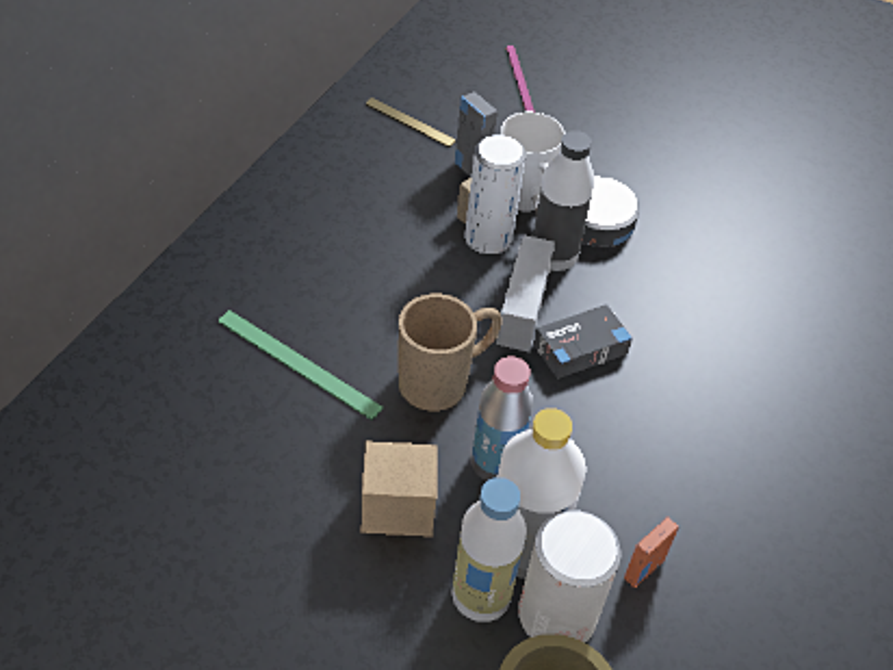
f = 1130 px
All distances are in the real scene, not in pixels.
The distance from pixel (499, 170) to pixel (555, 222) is 0.087 meters.
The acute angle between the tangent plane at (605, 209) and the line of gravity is 90°.
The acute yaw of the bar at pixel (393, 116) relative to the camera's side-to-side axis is 35°.
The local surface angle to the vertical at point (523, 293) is 90°.
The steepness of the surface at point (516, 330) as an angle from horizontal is 90°.
